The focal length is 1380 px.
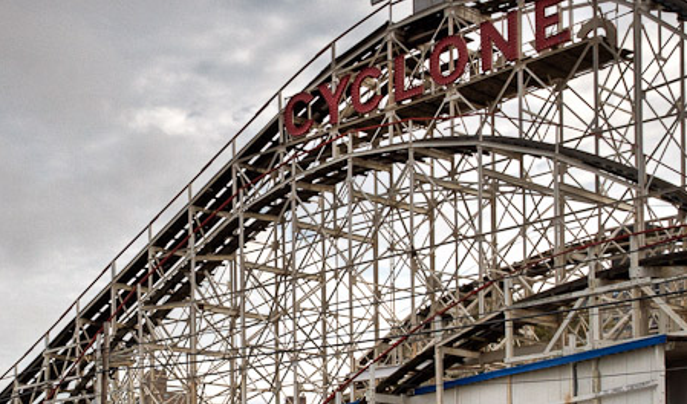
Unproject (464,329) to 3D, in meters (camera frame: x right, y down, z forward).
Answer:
(2.78, 2.97, 32.38)

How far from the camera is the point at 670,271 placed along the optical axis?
31.1 m

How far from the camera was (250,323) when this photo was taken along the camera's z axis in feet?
141

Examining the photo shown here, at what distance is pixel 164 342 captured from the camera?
44916 millimetres

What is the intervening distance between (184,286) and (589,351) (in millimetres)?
20714

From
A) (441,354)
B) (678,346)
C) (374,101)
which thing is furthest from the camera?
(374,101)

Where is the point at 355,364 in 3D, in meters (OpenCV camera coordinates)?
(0.33, 4.41, 37.53)

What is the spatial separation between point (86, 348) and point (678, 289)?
24.2 m

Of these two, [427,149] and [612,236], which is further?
[427,149]

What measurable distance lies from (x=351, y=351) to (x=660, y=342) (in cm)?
1325

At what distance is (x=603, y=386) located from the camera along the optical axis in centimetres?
2900

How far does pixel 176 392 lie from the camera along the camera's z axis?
46.1 m

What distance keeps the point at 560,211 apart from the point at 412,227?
5289mm

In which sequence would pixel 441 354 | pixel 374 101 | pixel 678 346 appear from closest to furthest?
pixel 678 346 → pixel 441 354 → pixel 374 101

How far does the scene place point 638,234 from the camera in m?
30.0

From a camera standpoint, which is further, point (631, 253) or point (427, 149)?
point (427, 149)

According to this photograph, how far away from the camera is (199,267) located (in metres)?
46.3

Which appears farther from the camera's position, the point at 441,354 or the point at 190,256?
the point at 190,256

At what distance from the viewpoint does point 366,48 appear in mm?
41254

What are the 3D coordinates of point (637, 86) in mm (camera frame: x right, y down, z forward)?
(6731, -2647, 32823)

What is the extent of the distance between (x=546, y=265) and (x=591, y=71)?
5710mm

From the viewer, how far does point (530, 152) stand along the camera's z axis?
116ft

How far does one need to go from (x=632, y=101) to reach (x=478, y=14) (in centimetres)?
709
